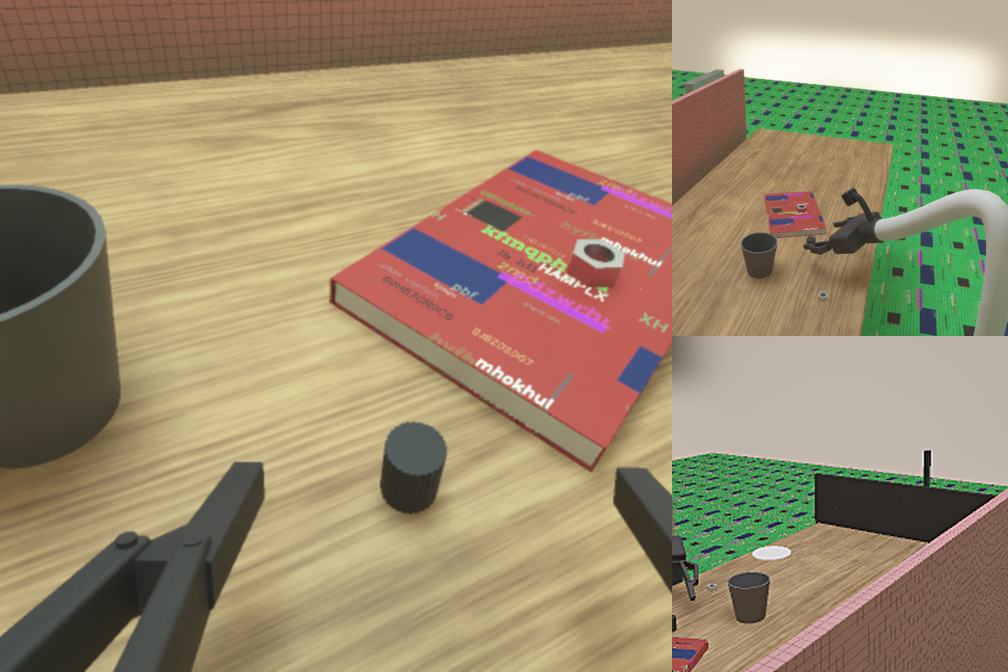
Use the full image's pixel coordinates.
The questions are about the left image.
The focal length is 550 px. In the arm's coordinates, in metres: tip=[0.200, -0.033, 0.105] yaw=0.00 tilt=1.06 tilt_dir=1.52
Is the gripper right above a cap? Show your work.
Cap: pixel (413, 467)
Where the gripper would land if lowered vertically: (420, 554)
Gap right in the image ≈ -0.005 m
Gap up in the image ≈ 0.018 m
Image right, in the arm's axes = (cos(yaw), sin(yaw)) = (cos(0.00), sin(0.00)) = (1.000, 0.000)
Image up, in the arm's axes = (-sin(yaw), cos(yaw)) = (0.000, 1.000)
Move = gap right * image right + gap up * image up = -0.005 * (1.000, 0.000) + 0.018 * (0.000, 1.000) = (-0.005, 0.018) m
Target = tip + move = (0.200, -0.033) + (-0.005, 0.018) = (0.195, -0.015) m
Length of the move = sqrt((-0.005)^2 + 0.018^2) = 0.019 m
Lined up (within 0.02 m)? 0.019 < 0.02, so yes
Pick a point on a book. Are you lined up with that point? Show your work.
Book: pixel (523, 300)
Where the gripper would land if lowered vertically: (420, 554)
Gap right in the image ≈ 0.052 m
Gap up in the image ≈ 0.124 m
Image right, in the arm's axes = (cos(yaw), sin(yaw)) = (cos(0.00), sin(0.00)) = (1.000, 0.000)
Image up, in the arm's axes = (-sin(yaw), cos(yaw)) = (0.000, 1.000)
Move = gap right * image right + gap up * image up = 0.052 * (1.000, 0.000) + 0.124 * (0.000, 1.000) = (0.052, 0.124) m
Target = tip + move = (0.200, -0.033) + (0.052, 0.124) = (0.252, 0.091) m
Length of the move = sqrt(0.052^2 + 0.124^2) = 0.134 m
Lined up (within 0.02 m)? 0.134 >= 0.02, so no
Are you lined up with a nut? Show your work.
Nut: pixel (592, 269)
Where the gripper would land if lowered vertically: (420, 554)
Gap right in the image ≈ 0.088 m
Gap up in the image ≈ 0.140 m
Image right, in the arm's axes = (cos(yaw), sin(yaw)) = (cos(0.00), sin(0.00)) = (1.000, 0.000)
Image up, in the arm's axes = (-sin(yaw), cos(yaw)) = (0.000, 1.000)
Move = gap right * image right + gap up * image up = 0.088 * (1.000, 0.000) + 0.140 * (0.000, 1.000) = (0.088, 0.140) m
Target = tip + move = (0.200, -0.033) + (0.088, 0.140) = (0.288, 0.107) m
Length of the move = sqrt(0.088^2 + 0.140^2) = 0.165 m
Lined up (within 0.02 m)? 0.165 >= 0.02, so no
